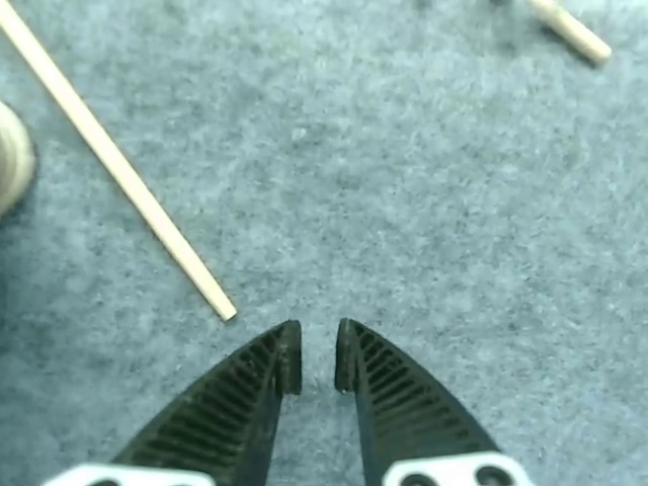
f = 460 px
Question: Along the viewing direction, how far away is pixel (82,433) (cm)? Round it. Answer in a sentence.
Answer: It's about 13 cm away.

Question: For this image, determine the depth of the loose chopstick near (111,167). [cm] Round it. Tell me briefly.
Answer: 13 cm, roughly.

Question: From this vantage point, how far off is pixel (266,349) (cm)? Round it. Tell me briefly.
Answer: Roughly 11 cm from the viewpoint.

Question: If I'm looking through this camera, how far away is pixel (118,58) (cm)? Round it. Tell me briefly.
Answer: Looks like 13 cm.

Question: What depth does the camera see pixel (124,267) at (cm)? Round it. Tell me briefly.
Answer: Looks like 13 cm.

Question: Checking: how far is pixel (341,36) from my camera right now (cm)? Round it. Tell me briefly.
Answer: Depth: 14 cm.

